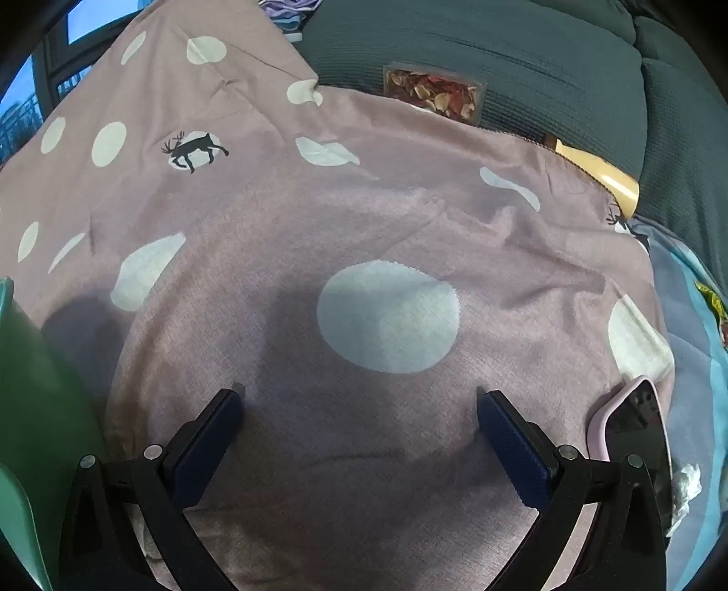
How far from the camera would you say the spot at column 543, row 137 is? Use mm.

around 243 millimeters

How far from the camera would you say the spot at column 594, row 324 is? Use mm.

around 122 millimeters

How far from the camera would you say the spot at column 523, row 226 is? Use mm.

around 166 millimeters

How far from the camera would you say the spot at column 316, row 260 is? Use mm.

around 157 millimeters

